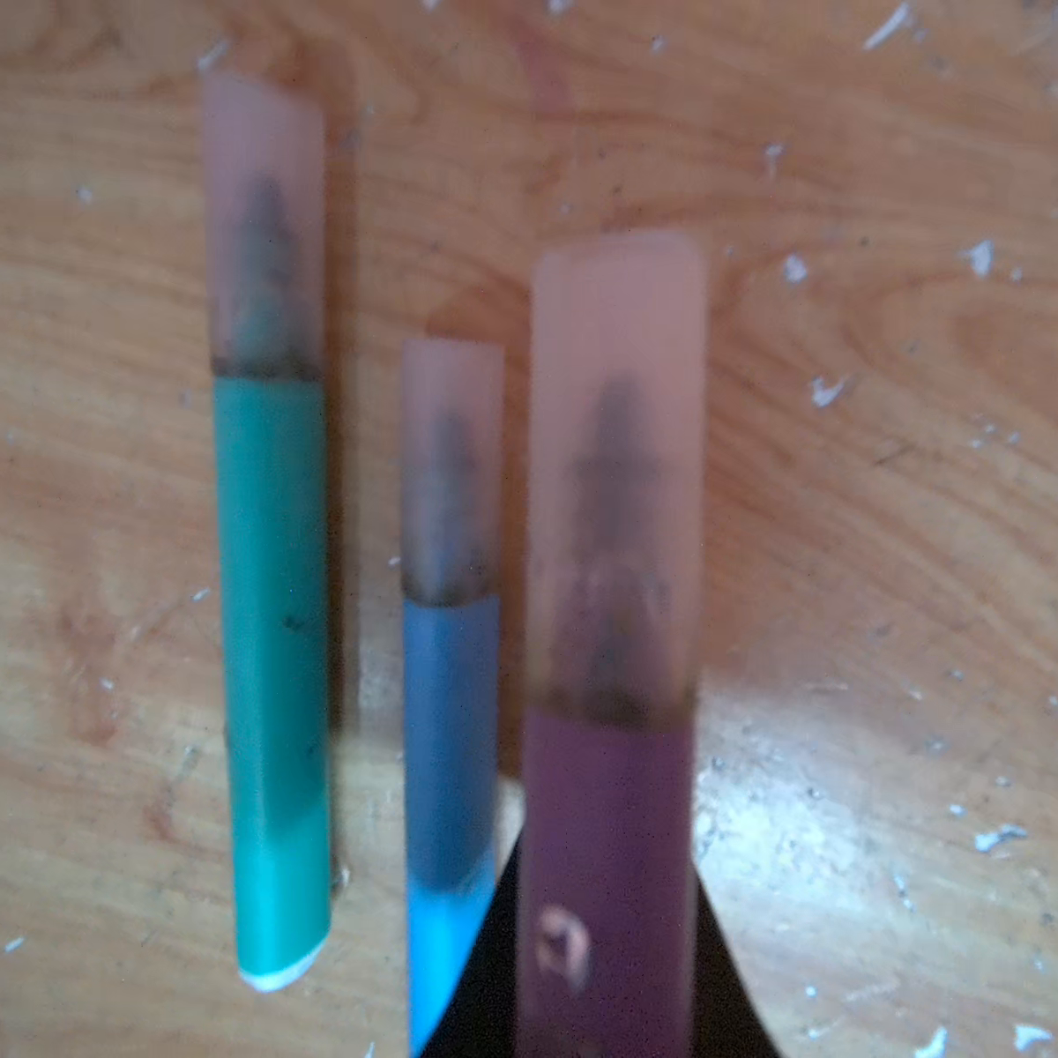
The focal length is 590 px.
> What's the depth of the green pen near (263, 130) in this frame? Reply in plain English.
Maybe 3.3 inches.
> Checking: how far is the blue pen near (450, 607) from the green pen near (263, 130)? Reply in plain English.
I'd say 2.7 inches.
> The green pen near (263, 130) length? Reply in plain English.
About 5.3 inches.
